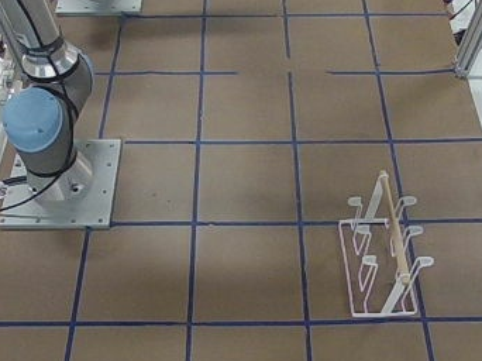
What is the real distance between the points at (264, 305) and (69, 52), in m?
0.657
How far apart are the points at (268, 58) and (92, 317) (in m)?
0.858
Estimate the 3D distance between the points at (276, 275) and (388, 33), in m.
0.855
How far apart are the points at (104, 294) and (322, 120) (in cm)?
69.3
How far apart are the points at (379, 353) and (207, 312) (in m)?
0.354
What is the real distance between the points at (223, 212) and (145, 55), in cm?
57.2
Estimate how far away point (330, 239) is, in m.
1.156
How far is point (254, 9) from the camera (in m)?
1.555
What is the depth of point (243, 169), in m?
1.256
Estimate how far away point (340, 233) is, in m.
1.166
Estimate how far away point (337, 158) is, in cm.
126.9
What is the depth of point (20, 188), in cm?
121.1
